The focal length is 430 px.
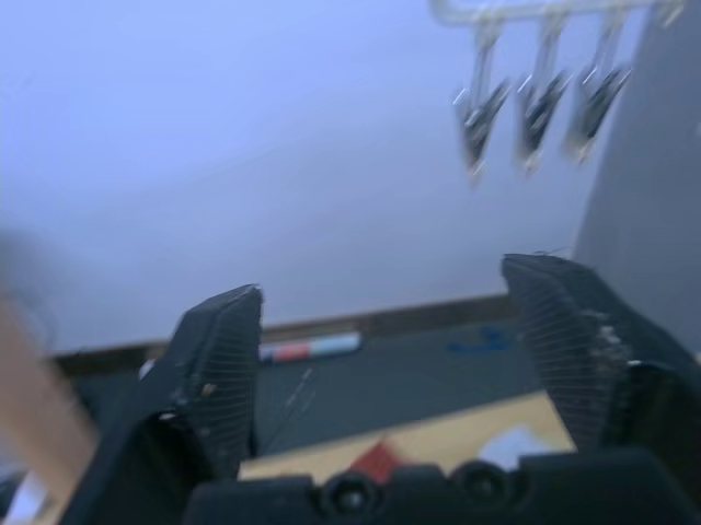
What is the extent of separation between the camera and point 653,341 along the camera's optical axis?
0.222 ft

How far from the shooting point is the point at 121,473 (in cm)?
6.4

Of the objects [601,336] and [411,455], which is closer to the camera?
[601,336]

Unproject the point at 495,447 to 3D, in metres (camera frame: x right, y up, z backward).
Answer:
(0.106, -0.138, -0.321)

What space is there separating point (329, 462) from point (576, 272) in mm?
272

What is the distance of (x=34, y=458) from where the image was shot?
0.862 feet

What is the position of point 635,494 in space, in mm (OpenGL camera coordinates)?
(32, -26, -49)

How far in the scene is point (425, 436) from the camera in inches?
12.90

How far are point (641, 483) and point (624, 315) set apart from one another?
29 mm

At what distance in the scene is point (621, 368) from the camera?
0.07 metres

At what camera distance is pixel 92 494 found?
60 mm

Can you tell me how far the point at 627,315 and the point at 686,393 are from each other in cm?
1.3

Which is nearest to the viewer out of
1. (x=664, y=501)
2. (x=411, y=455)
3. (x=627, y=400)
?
(x=664, y=501)

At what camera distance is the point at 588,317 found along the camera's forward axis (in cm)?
7.1

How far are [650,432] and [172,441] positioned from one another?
76mm

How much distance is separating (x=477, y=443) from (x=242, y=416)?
287 millimetres

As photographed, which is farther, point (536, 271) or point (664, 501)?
point (536, 271)

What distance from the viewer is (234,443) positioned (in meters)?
0.08

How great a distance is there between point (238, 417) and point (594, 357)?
2.48 inches

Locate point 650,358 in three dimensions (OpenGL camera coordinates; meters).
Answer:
(0.046, -0.015, -0.066)

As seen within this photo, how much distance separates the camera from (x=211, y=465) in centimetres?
7.2

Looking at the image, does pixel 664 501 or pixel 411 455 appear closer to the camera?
pixel 664 501

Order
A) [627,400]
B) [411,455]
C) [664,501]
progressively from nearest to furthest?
[664,501] → [627,400] → [411,455]
